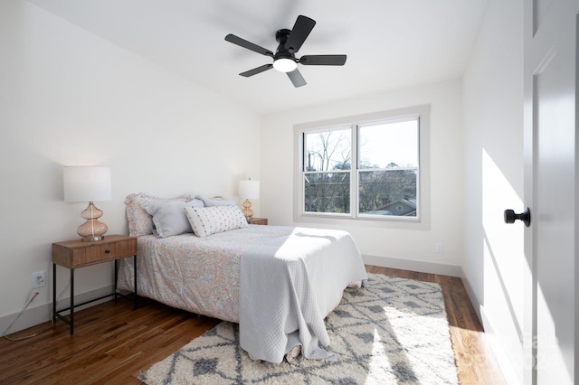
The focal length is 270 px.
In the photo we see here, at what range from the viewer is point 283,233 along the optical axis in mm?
2789

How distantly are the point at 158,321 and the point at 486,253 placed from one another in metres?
2.75

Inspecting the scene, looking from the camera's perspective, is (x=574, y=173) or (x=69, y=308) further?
(x=69, y=308)

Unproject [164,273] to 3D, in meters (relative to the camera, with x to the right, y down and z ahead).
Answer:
(-1.13, 0.73, 2.40)

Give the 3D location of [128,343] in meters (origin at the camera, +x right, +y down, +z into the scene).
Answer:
(-1.15, 1.09, 1.91)

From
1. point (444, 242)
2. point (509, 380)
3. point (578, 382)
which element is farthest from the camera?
point (444, 242)

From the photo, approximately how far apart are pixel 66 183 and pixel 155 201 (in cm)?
91

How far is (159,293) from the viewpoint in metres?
2.43

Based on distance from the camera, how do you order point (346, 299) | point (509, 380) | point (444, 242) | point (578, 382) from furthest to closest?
point (444, 242)
point (346, 299)
point (509, 380)
point (578, 382)

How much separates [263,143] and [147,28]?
2.75 m

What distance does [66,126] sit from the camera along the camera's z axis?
2402 mm

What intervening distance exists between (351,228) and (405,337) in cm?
229

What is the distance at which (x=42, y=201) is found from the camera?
2.26m

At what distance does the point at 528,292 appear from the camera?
0.91m

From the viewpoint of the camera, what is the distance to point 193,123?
12.1 ft

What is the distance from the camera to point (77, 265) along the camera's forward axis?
208cm

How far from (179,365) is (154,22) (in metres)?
2.76

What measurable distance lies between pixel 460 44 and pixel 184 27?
2.72m

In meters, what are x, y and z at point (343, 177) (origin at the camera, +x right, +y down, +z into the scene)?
(0.89, -0.25, 4.39)

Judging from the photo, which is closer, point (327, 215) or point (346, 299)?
point (346, 299)

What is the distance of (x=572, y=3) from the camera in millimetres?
622

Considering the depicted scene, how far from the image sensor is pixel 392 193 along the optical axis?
13.1 feet

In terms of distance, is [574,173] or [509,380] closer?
[574,173]
